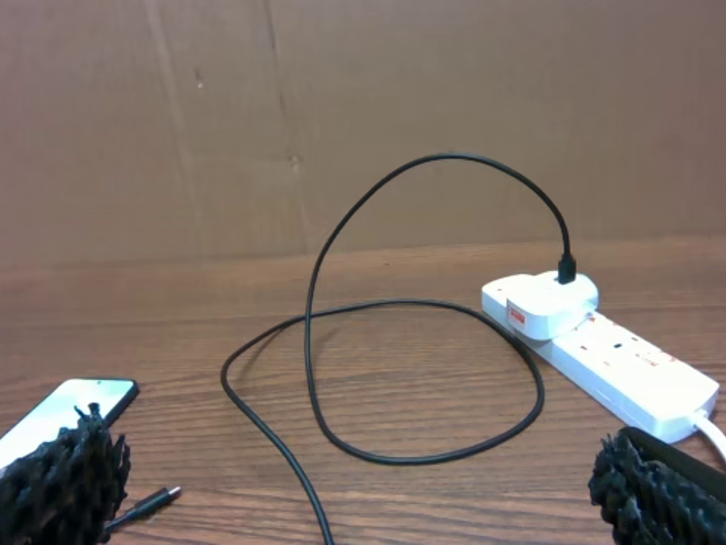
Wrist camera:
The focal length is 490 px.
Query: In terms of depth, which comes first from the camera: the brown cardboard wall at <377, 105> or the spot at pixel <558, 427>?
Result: the spot at pixel <558, 427>
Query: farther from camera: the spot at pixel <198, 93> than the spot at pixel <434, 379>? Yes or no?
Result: yes
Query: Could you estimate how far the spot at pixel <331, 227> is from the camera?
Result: 0.642 m
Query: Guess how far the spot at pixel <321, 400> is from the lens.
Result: 0.388 m
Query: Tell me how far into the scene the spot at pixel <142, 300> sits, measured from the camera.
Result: 0.583 m
